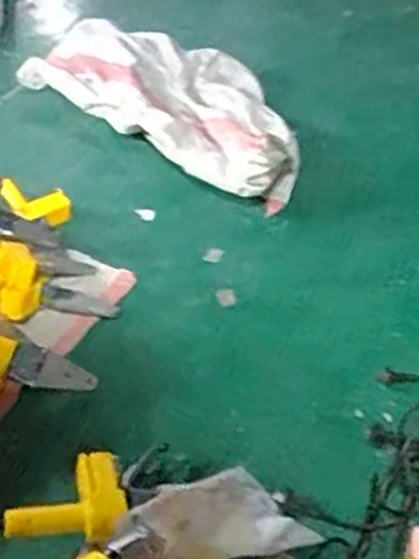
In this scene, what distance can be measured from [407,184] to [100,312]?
0.912 meters

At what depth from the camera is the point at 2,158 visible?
5.896ft

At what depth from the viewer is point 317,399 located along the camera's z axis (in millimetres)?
1218

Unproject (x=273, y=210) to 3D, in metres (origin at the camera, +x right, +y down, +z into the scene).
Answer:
(0.130, -0.142, 1.541)

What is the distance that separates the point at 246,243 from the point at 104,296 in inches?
12.06

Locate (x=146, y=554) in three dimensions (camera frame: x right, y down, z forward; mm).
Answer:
(-65, 273, 786)

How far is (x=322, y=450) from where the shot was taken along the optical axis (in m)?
1.134

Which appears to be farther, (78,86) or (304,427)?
(78,86)

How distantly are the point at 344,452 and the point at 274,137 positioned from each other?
23.25 inches

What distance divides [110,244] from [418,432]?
0.653 metres

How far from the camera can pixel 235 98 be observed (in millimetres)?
1529

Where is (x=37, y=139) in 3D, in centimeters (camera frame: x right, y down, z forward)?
(-42.3, -34.4, 180.6)

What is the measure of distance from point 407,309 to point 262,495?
0.492 meters

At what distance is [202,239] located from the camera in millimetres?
1484

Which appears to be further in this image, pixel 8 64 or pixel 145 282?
pixel 8 64

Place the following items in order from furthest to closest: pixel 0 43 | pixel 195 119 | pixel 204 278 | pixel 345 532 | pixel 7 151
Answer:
pixel 0 43, pixel 7 151, pixel 195 119, pixel 204 278, pixel 345 532

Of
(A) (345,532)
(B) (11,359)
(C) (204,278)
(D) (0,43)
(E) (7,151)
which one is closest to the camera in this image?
(A) (345,532)

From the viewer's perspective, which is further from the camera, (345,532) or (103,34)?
(103,34)

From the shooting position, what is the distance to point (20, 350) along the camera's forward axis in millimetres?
1199

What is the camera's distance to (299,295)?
4.604ft

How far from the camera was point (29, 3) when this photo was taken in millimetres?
2535

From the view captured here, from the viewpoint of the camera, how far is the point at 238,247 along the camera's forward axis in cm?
148.8

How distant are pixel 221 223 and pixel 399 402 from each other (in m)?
0.531
